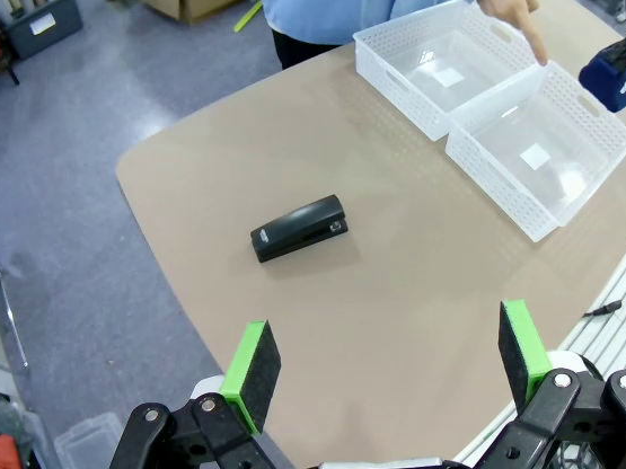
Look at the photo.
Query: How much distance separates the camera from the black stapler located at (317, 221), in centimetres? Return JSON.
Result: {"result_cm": 47.9}
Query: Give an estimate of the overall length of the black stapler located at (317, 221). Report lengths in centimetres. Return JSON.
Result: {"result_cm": 11.4}
